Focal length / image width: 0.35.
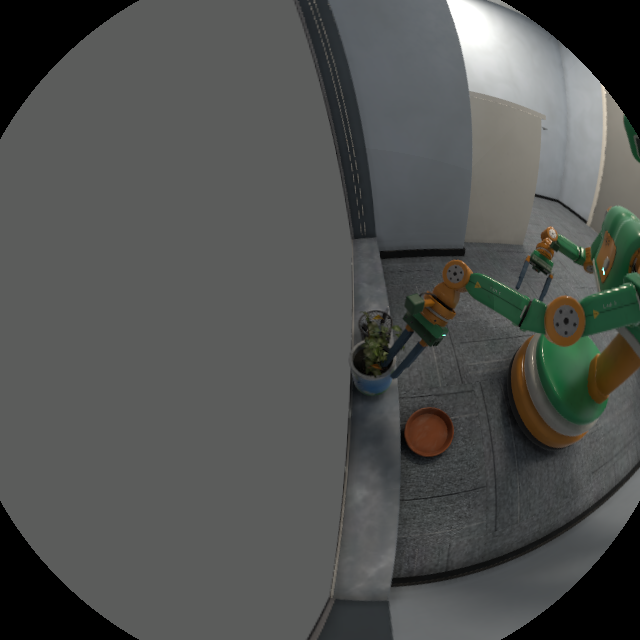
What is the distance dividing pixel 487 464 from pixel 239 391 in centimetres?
71.7

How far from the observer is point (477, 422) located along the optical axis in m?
0.50

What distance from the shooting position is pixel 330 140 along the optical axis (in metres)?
0.59

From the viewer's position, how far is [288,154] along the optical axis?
0.17 m

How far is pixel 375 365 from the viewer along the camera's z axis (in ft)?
1.28

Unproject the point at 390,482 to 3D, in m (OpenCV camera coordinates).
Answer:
(0.154, 0.355, 0.377)

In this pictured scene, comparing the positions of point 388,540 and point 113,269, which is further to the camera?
point 388,540

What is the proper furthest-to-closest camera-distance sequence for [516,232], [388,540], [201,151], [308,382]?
[516,232] > [388,540] > [308,382] > [201,151]

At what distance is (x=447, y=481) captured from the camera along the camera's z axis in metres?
0.42

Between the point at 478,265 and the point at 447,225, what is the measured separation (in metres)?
0.28

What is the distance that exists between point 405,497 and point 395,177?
1169mm

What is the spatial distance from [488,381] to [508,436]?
0.20 meters

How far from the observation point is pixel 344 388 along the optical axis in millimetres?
455

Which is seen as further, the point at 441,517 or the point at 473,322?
the point at 473,322

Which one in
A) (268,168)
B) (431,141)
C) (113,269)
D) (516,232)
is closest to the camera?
(113,269)

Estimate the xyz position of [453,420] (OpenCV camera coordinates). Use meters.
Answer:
(0.402, 0.302, 0.535)

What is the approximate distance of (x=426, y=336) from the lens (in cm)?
36.6

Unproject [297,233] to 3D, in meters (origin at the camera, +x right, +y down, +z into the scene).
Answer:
(-0.021, -0.081, 0.197)

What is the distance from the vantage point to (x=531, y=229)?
3.630ft

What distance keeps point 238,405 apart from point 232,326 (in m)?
0.04

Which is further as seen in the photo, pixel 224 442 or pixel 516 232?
pixel 516 232

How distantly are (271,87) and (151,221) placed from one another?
20.7 centimetres

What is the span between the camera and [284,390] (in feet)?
0.48
